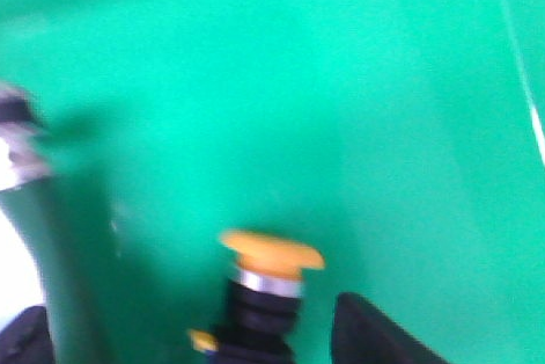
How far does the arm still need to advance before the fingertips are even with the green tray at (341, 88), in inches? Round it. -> 6 inches
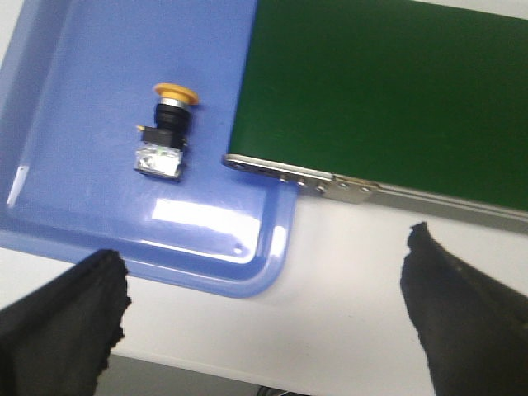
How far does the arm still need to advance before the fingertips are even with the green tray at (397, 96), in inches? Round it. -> 8 inches
